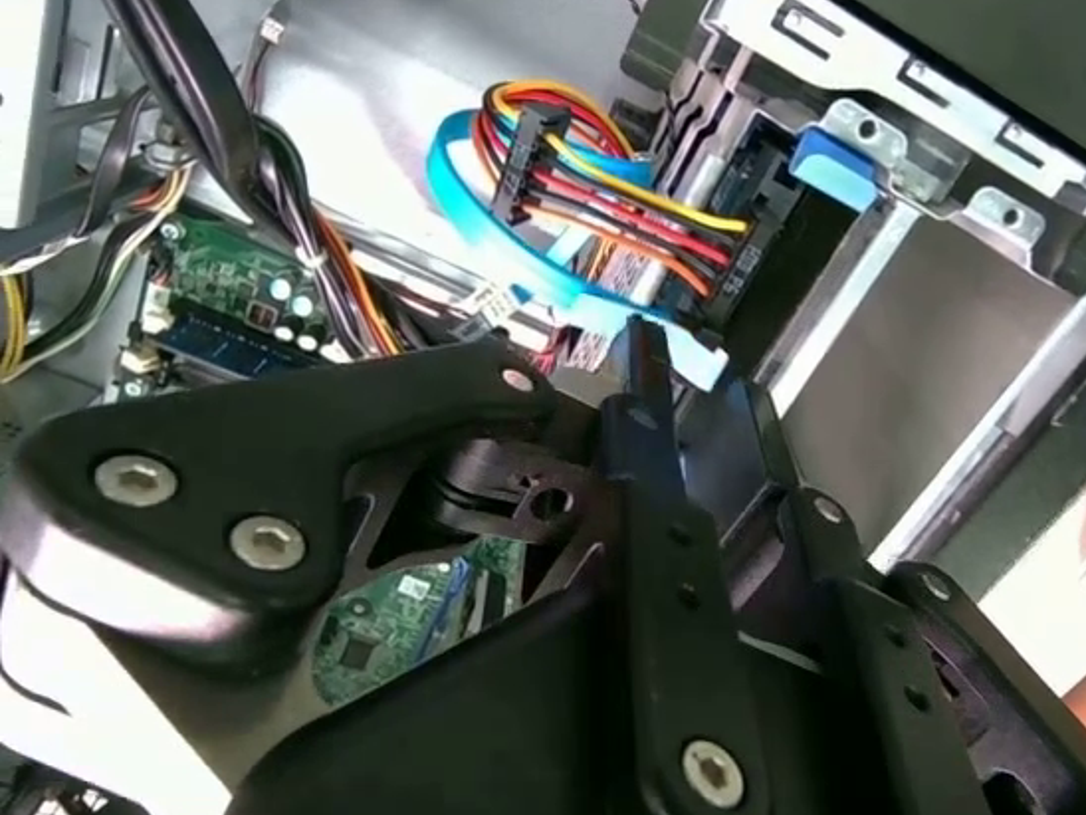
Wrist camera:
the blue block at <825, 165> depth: 15 cm.
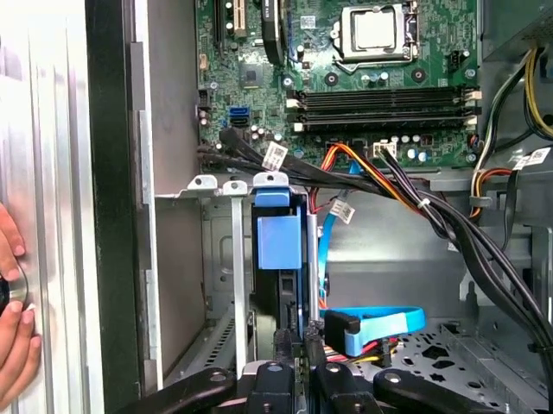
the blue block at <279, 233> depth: 17 cm.
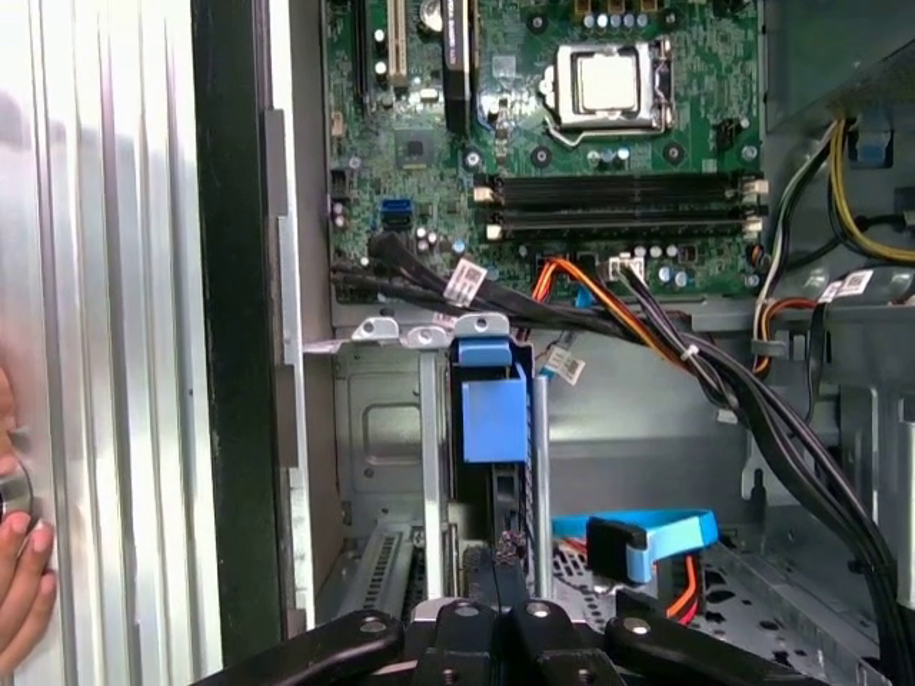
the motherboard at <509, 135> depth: 32 cm.
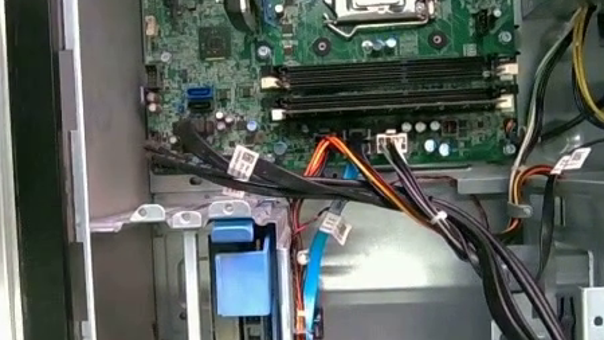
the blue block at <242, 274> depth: 22 cm.
